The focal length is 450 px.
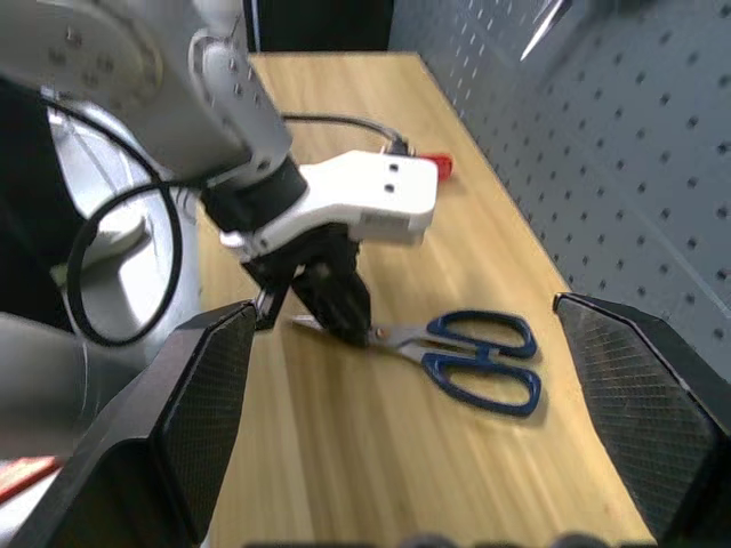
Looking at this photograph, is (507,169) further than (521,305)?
Yes

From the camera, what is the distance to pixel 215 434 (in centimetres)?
7.7

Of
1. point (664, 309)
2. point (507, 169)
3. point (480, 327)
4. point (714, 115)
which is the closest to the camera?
point (714, 115)

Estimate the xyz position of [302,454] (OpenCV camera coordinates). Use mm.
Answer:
(-33, 105, 262)

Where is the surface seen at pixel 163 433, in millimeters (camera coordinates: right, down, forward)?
(-27, 22, 62)

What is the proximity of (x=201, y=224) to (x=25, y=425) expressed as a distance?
0.189 meters

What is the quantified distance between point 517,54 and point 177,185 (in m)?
0.306

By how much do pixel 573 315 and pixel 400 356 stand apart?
216mm

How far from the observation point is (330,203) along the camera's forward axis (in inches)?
8.64

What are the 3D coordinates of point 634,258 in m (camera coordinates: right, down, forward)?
(0.178, -0.011, 0.289)

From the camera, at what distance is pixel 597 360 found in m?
0.088

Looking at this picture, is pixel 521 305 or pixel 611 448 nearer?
pixel 611 448

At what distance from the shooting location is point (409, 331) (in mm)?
315

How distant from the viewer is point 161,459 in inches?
2.46

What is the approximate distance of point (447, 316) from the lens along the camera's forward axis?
1.061 ft

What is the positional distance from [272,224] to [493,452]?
0.189 m

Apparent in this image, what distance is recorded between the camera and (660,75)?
0.835 ft

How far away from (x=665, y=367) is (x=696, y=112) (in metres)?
0.238

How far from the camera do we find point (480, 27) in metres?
0.422

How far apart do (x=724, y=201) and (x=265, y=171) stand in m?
0.235

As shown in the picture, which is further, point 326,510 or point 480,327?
point 480,327

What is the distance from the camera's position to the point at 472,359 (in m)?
0.305

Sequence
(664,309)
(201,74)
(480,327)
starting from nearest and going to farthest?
(201,74) → (664,309) → (480,327)
